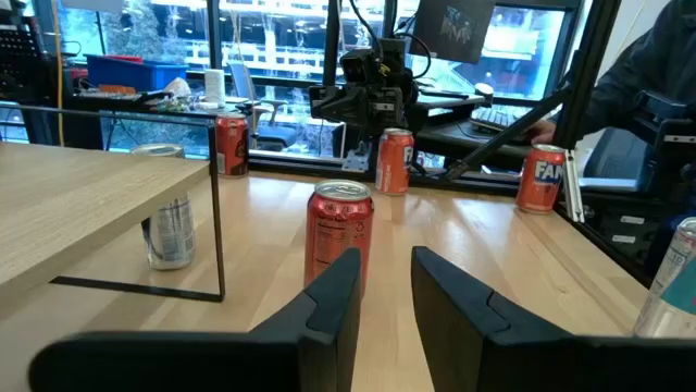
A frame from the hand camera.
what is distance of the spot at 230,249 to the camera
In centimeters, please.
Approximately 45.8 centimeters.

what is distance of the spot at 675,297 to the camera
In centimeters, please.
Approximately 30.3 centimeters.

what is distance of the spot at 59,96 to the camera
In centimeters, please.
Approximately 199.0 centimeters.

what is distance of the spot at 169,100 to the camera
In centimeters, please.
Approximately 216.9 centimeters.

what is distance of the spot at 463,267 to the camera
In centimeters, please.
Approximately 46.3 centimeters.

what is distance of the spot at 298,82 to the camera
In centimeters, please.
Approximately 338.4 centimeters.

